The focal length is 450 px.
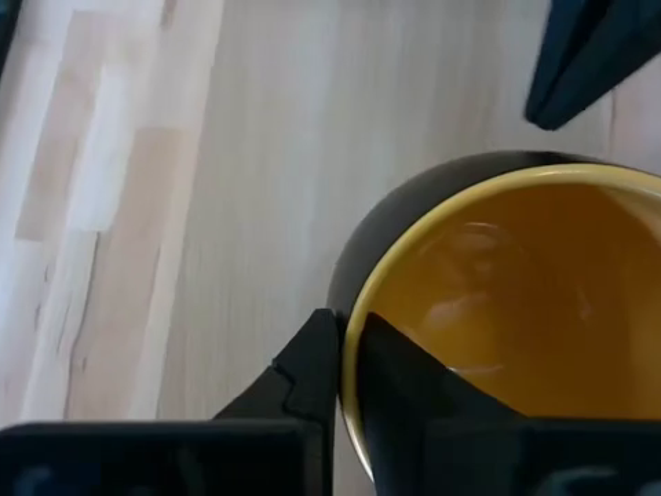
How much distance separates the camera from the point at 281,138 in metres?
0.38

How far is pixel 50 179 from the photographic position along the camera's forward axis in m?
0.38

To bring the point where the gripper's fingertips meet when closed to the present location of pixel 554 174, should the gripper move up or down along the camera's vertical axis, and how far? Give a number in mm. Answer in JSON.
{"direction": "up", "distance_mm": 35}

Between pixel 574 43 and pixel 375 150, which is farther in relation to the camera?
pixel 375 150

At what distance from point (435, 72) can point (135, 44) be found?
27.5 centimetres

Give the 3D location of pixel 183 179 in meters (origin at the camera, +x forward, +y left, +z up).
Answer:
(0.374, 0.126, 0.058)

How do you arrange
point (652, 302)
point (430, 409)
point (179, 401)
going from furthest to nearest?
point (179, 401), point (652, 302), point (430, 409)

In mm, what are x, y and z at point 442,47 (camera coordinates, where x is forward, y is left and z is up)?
(400, -98, 177)

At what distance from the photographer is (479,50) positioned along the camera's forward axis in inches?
15.71

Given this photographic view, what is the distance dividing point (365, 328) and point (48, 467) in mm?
67

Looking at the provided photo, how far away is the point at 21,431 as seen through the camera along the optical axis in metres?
0.03

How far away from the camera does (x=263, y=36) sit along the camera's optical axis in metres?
0.40

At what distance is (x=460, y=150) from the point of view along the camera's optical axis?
378 millimetres

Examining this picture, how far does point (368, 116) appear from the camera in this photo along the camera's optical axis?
0.39 metres

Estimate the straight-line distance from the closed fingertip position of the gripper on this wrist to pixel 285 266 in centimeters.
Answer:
25.2

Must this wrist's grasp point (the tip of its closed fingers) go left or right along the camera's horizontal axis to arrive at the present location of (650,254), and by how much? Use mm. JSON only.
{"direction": "right", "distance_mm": 83}

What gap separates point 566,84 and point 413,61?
27.3cm

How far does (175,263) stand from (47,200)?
0.430ft

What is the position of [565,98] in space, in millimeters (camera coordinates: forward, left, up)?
(149, -76, 49)

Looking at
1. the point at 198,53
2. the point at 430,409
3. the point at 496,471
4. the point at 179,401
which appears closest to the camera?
the point at 496,471

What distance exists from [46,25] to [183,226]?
0.25m

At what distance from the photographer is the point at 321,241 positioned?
0.36 meters

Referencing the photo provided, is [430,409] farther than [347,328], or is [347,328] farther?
[347,328]

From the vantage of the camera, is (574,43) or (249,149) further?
(249,149)

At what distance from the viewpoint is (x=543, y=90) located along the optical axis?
0.500 feet

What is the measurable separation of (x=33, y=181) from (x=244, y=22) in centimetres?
23.7

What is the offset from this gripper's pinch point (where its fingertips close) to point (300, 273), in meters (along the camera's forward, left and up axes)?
(0.247, 0.027, 0.000)
